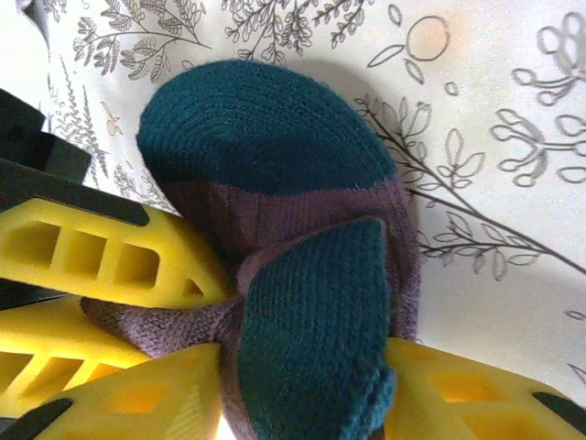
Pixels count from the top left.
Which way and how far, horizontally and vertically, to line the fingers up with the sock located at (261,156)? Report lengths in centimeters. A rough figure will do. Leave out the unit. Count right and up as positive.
[-1, 5]

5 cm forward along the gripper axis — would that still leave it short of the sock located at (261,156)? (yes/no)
No.

